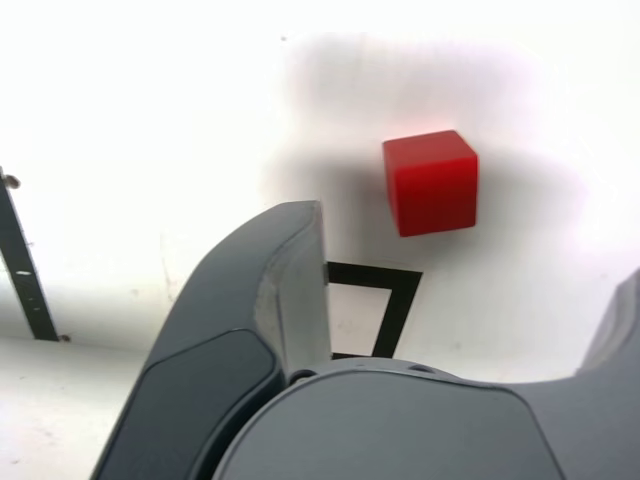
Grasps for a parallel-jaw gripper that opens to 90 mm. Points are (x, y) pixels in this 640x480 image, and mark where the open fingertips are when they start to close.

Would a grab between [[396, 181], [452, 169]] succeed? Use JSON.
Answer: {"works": false, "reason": "too_narrow"}

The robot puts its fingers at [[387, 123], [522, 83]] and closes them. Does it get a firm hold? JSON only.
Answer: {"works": false, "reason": "slips"}

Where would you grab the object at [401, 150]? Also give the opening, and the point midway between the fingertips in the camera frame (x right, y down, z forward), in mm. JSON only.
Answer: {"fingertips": [[367, 184], [481, 165]], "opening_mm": 64, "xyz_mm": [60, -37, 219]}

